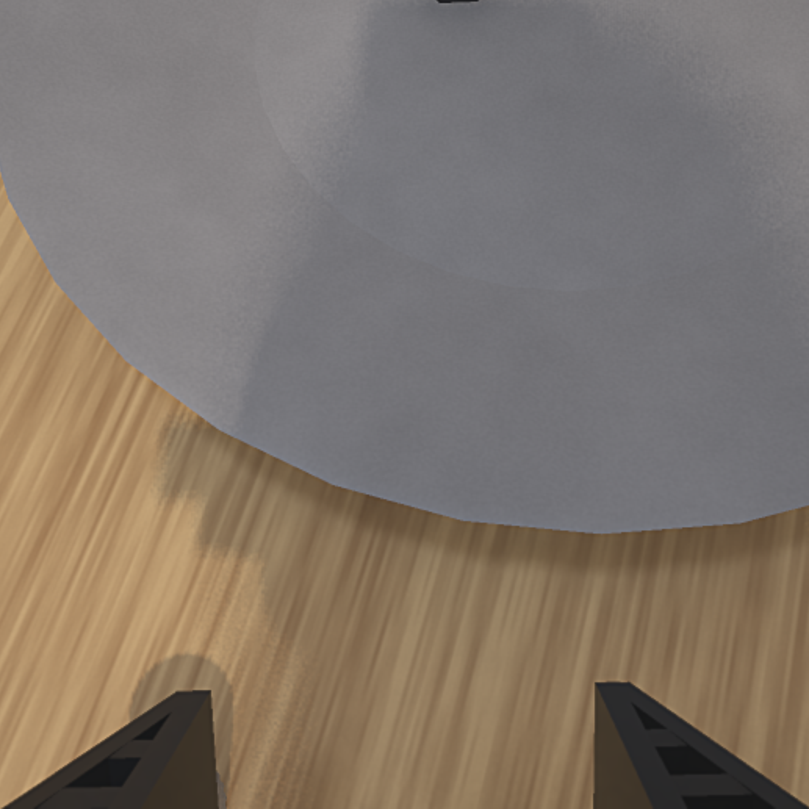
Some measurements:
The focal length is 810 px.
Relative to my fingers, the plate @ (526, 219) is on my right.
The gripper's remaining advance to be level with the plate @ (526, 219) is 9.2 centimetres.
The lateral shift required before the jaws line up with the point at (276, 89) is 3.2 centimetres left.
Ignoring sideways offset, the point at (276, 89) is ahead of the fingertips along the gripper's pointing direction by 11.2 centimetres.
